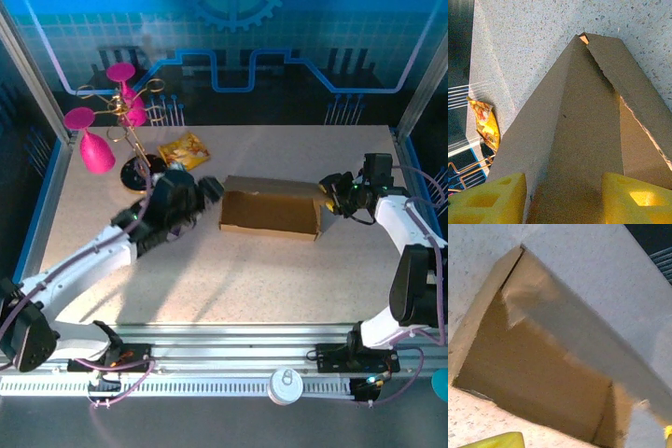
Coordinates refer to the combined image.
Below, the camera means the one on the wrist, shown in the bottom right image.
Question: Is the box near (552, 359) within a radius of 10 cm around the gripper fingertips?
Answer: No

